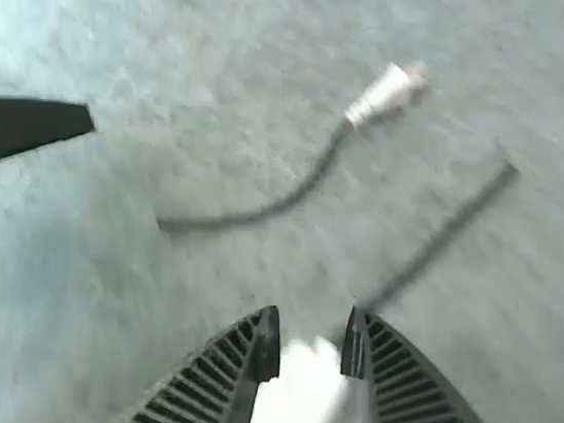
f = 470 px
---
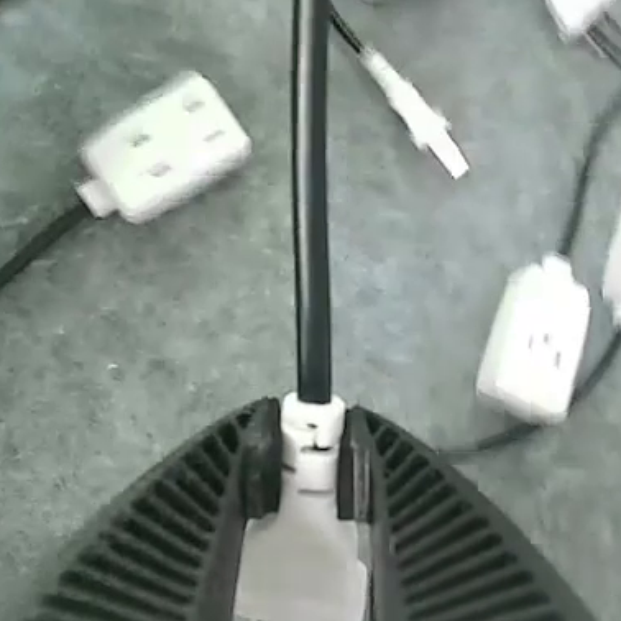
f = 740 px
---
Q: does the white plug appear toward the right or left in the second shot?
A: left
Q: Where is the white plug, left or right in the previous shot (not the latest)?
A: right
